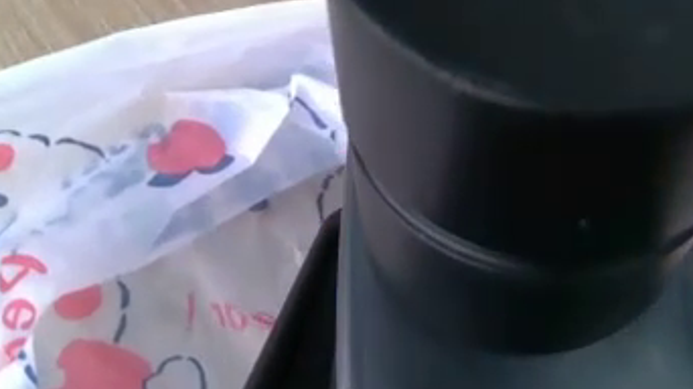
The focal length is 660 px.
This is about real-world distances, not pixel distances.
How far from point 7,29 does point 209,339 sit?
15.5 cm

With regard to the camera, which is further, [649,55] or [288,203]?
[288,203]

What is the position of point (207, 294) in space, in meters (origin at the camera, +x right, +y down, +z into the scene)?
(-0.051, 0.038, 0.249)

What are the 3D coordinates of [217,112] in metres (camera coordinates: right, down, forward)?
(-0.043, -0.027, 0.234)

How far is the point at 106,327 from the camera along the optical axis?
24.5cm

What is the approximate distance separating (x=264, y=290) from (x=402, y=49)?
21.5 centimetres

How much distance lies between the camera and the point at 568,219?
0.048m

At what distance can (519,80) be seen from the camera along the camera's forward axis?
4.1 centimetres

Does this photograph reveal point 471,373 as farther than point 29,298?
No

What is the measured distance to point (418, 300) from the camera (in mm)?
65

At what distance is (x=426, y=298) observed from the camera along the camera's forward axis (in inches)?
2.52

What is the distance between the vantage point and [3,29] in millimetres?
288

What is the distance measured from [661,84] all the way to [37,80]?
0.182 meters

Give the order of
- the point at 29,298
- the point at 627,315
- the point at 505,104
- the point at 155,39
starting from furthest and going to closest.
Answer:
1. the point at 29,298
2. the point at 155,39
3. the point at 627,315
4. the point at 505,104

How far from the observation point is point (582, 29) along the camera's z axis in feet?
0.138

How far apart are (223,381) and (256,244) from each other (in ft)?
0.175

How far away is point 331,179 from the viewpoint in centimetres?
26.1

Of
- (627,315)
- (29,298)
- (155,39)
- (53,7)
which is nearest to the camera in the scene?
(627,315)

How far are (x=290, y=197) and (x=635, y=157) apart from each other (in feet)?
0.740

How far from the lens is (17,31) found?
28.8 cm

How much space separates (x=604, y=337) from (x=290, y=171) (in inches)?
7.47

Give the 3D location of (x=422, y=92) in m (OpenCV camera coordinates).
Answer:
(0.005, -0.007, 0.044)

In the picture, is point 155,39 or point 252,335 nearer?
point 155,39
